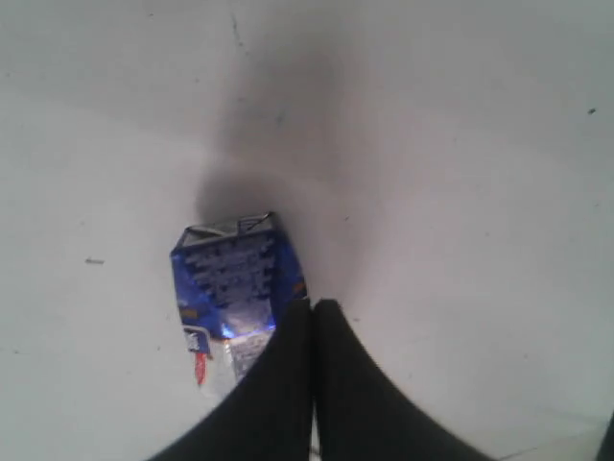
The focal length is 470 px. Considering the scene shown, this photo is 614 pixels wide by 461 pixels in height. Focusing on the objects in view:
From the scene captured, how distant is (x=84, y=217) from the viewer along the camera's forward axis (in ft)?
0.719

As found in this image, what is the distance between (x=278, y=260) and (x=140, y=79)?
107 millimetres

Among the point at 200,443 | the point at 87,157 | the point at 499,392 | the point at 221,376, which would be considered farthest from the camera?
the point at 499,392

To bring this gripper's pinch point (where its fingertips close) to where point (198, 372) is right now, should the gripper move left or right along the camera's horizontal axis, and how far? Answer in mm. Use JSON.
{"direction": "left", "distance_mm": 44}

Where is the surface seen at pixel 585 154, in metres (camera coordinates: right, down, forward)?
(0.137, -0.027, 0.233)

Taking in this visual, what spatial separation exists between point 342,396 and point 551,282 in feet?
0.668

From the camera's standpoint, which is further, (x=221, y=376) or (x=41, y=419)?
(x=41, y=419)

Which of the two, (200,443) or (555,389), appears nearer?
(200,443)

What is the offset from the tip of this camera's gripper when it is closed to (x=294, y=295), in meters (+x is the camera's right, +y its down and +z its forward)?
(-0.006, 0.001, 0.059)

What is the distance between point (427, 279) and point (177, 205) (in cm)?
12.7

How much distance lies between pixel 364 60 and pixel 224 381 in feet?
0.494

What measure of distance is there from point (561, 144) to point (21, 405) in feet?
0.950

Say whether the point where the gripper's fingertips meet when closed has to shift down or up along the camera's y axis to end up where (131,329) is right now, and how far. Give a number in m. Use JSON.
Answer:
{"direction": "down", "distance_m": 0.026}

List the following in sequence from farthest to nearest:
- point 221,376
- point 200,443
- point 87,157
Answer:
point 87,157
point 221,376
point 200,443

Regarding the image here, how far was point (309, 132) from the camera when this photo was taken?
22.1 cm

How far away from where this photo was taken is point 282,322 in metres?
0.103

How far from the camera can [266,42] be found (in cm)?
21.4

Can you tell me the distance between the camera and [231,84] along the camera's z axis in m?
0.215

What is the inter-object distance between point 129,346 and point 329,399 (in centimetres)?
18.1

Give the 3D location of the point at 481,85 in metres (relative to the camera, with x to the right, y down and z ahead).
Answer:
(0.083, -0.058, 0.224)

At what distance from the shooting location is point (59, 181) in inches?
8.50

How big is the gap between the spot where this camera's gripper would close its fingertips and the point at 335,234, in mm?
112

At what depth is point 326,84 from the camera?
8.61 inches

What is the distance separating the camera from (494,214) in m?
0.233

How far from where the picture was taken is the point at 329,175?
225mm

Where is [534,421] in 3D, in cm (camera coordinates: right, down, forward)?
(12.2, 11.2, 25.3)
